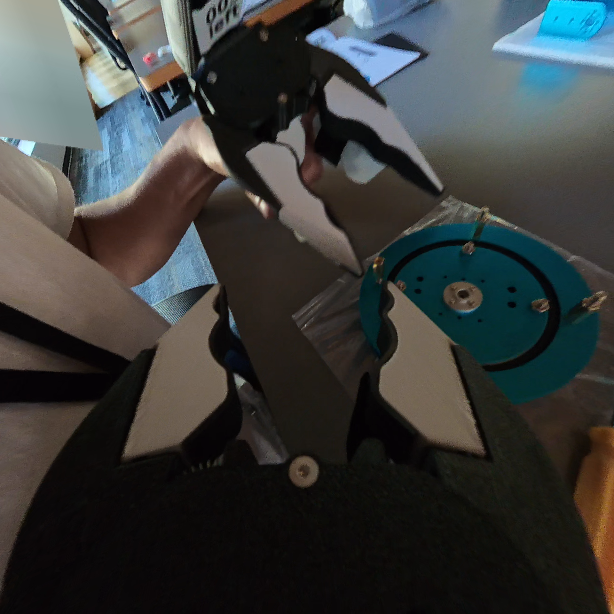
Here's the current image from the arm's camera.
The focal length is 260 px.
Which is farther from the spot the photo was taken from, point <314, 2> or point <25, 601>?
Point <314, 2>
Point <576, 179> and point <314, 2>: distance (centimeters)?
108.6 cm
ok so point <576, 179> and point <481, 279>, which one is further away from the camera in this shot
Point <576, 179>
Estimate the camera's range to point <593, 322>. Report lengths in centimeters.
12.9 cm
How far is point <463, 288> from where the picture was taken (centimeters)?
15.4 cm
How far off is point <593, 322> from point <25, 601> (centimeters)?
21.1 cm
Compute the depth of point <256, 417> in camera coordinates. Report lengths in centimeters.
18.2 cm
